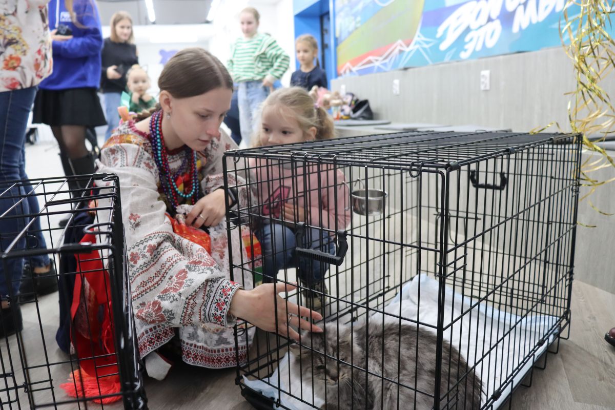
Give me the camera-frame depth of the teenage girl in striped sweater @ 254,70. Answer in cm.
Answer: 479.6 cm
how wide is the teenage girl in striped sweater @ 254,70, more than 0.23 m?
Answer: yep
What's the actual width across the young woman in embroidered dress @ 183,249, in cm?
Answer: 38.6 cm
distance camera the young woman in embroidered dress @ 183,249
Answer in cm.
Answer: 190.0 cm
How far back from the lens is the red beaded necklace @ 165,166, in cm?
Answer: 211.6 cm
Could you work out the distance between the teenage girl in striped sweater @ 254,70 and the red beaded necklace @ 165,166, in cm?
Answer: 282.8 cm
